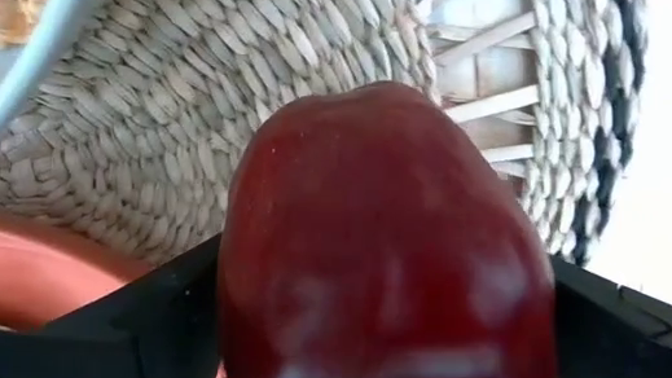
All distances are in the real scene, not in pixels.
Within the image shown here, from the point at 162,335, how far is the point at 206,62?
85 millimetres

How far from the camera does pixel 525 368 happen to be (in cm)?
6.6

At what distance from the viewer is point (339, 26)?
122 mm

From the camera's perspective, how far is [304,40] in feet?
0.401

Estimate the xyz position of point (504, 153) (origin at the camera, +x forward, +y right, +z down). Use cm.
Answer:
(13.6, 5.4, -1.1)

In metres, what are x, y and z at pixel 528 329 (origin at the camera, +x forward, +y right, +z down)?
(0.067, 0.030, 0.022)

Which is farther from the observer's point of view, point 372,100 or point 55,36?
point 372,100

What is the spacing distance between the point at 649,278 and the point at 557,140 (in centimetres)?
8.4

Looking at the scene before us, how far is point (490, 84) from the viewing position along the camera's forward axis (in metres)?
0.129

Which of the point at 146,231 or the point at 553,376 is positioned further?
the point at 146,231

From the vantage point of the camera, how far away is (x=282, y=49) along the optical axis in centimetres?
12.2

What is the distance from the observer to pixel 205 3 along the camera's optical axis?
0.382ft

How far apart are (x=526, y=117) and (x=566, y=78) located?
16mm

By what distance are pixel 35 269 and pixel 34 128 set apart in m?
0.047

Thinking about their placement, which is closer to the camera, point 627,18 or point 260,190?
point 260,190

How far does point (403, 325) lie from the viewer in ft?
0.204

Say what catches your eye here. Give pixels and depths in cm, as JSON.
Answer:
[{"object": "red apple", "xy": [386, 253], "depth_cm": 6.5}]

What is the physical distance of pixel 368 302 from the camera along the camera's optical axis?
63 mm
